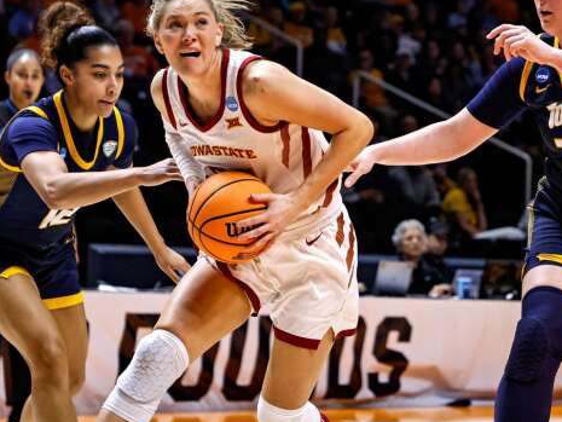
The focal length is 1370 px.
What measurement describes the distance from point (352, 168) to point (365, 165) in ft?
0.17

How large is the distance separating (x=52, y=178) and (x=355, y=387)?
600 cm

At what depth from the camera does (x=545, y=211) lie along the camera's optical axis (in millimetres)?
4377

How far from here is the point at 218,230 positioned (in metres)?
4.14

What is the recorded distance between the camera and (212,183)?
4.20m

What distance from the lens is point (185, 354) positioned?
427cm

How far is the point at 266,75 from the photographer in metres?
4.24

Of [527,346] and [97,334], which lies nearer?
[527,346]

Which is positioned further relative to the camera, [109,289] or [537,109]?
[109,289]

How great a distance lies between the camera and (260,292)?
4481mm

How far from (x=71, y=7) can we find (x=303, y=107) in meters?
1.49

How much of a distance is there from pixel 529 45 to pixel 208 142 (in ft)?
3.77

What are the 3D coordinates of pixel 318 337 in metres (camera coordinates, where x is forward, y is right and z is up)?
(4.50, 0.12, -0.42)

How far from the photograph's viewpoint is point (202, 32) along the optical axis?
4.31 meters

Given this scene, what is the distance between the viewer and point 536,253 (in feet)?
14.0

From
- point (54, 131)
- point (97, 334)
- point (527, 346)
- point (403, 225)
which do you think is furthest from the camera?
point (403, 225)

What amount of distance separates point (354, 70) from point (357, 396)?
548 centimetres

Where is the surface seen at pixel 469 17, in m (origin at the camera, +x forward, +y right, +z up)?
(17.92, 2.47, 2.54)

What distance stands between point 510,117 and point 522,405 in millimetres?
1066

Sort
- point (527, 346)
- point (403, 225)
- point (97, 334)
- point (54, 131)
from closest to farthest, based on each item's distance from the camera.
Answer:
point (527, 346), point (54, 131), point (97, 334), point (403, 225)

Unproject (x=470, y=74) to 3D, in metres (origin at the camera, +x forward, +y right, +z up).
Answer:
(16.42, 2.28, 1.64)

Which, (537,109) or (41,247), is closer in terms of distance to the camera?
(537,109)

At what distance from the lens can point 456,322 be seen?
35.1ft
